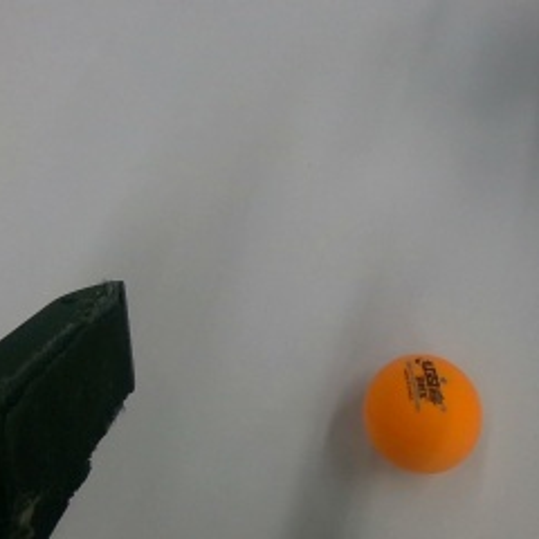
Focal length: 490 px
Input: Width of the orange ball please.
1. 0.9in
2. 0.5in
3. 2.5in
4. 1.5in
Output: 4.
